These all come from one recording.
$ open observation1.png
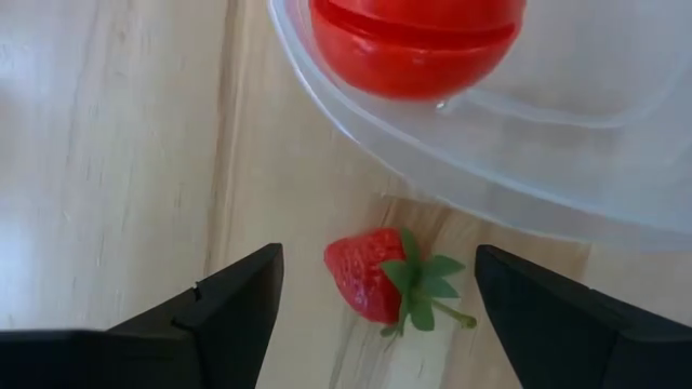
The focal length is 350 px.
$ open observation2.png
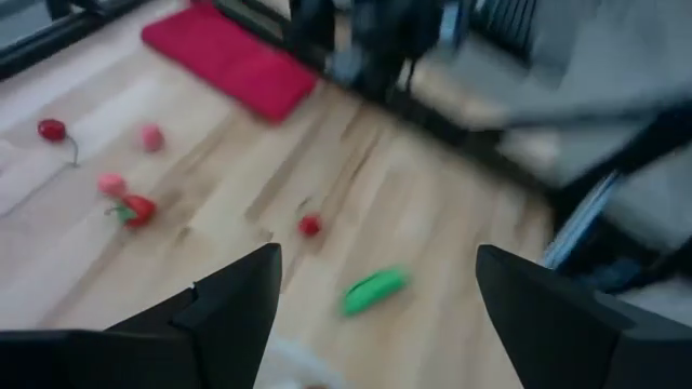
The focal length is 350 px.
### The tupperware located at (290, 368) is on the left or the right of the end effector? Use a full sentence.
Relative to my fingers, the tupperware located at (290, 368) is on my left.

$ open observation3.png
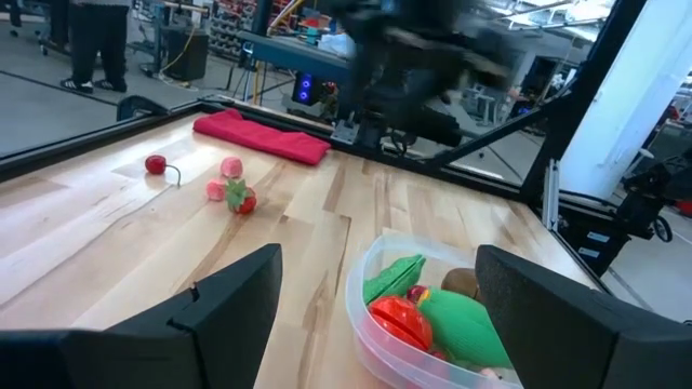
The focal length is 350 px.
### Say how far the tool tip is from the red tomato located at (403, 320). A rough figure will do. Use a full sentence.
Right now, the red tomato located at (403, 320) is 7 in from the gripper tips.

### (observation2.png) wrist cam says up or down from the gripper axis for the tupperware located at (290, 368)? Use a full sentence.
To be aimed dead at the tupperware located at (290, 368), I should move in my camera view down.

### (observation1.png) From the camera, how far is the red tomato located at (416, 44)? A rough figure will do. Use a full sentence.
The red tomato located at (416, 44) lies at roughly 4 in from the camera.

